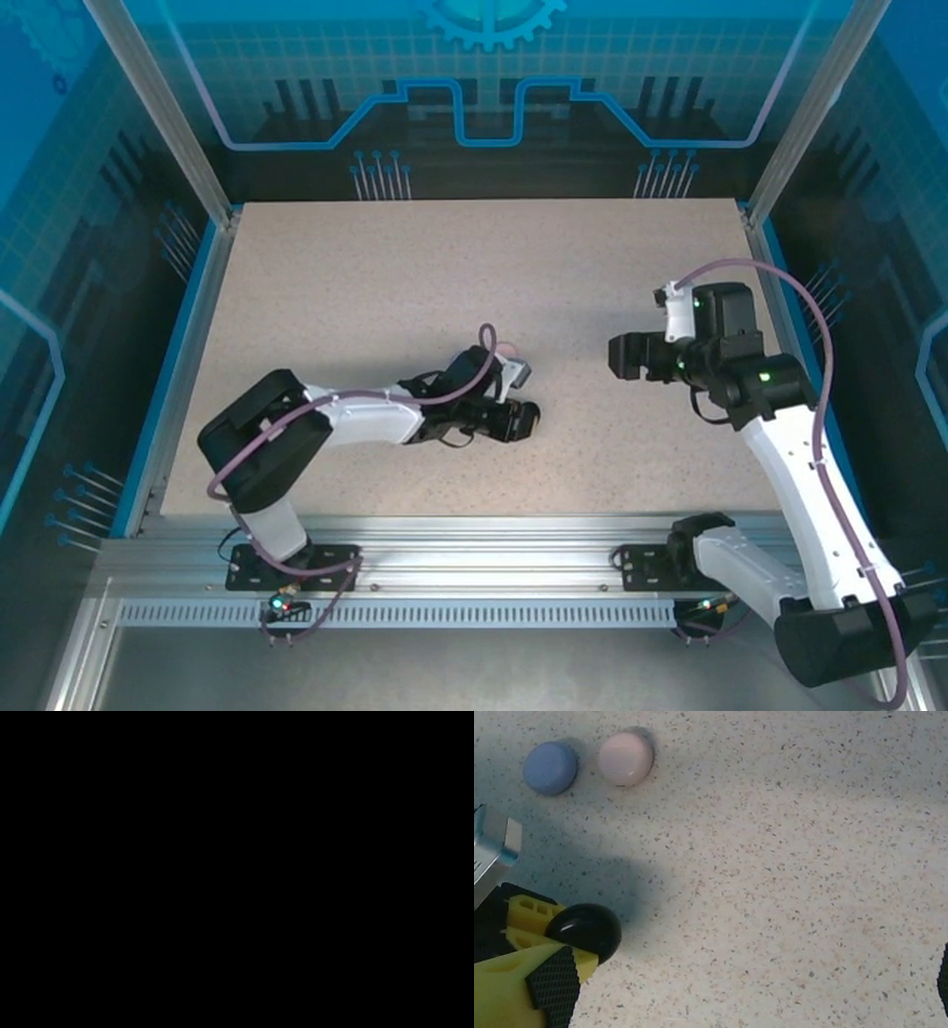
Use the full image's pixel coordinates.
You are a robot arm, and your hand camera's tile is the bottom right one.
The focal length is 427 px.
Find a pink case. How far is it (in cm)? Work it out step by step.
Pixel: (626, 757)
Edges: (601, 772), (654, 745)
Size in pixels = √((654 − 601)² + (772 − 745)²) = 59 px
Real size ≈ 5.1 cm
Distance = focal length × real size / size in pixels = 427 × 5.1 / 59 = 36.9 cm
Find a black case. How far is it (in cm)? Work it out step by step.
Pixel: (584, 931)
Edges: (559, 913), (618, 943)
Size in pixels = √((618 − 559)² + (943 − 913)²) = 66 px
Real size ≈ 4.3 cm
Distance = focal length × real size / size in pixels = 427 × 4.3 / 66 = 27.8 cm
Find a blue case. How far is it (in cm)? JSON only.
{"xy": [549, 769], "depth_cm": 37.5}
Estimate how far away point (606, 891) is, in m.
0.351
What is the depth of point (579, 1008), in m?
0.329
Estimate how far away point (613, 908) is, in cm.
34.6
